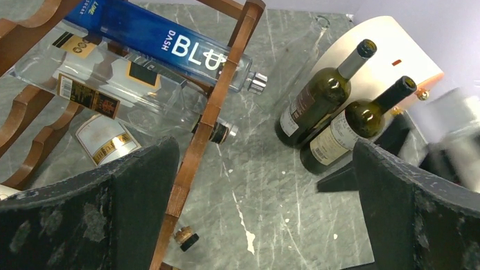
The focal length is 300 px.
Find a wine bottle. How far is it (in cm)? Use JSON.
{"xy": [323, 95], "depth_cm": 51.9}
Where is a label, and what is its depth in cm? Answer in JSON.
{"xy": [75, 91], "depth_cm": 36.0}
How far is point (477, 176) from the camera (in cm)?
21.3
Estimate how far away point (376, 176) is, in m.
0.114
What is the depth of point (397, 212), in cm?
9.4
